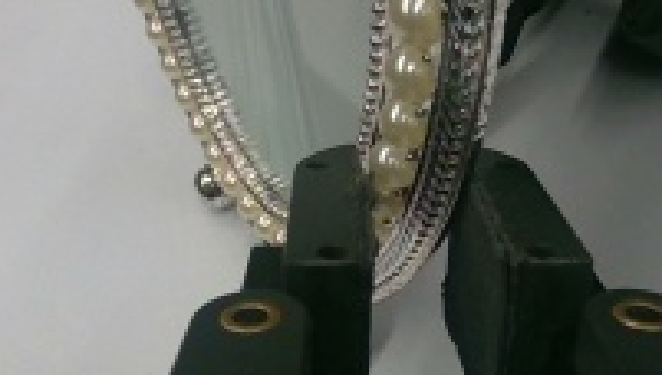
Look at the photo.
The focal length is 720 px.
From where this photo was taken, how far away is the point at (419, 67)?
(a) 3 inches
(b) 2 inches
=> a
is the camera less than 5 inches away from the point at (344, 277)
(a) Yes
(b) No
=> a
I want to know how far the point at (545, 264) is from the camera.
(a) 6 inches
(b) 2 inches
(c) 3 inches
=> c
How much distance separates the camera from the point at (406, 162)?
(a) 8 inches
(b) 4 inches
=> b
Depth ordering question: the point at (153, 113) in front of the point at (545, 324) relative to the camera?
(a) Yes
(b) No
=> b
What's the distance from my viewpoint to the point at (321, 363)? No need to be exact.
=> 3 inches
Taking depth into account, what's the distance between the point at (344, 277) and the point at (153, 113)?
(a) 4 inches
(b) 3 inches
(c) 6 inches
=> c
